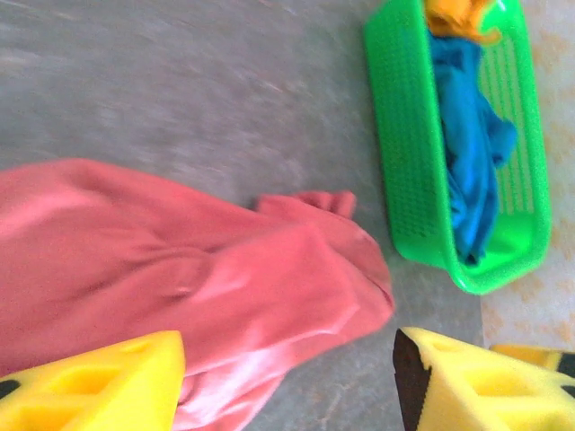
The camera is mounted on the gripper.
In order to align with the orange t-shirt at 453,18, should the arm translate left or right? Measured against the claw, the orange t-shirt at 453,18 lies right.
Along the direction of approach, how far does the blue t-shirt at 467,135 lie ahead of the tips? The approach-axis offset between the TCP and the blue t-shirt at 467,135 is 281 millimeters.
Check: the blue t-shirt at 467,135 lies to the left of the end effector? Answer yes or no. No
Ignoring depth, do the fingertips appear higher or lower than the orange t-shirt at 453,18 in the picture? In the picture, the fingertips appear lower than the orange t-shirt at 453,18.
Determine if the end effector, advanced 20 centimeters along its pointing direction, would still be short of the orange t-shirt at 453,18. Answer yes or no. Yes
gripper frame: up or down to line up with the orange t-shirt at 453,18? For pointing at the orange t-shirt at 453,18, the required vertical shift in the gripper's own frame is up.
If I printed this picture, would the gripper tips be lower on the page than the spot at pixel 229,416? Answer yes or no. No.
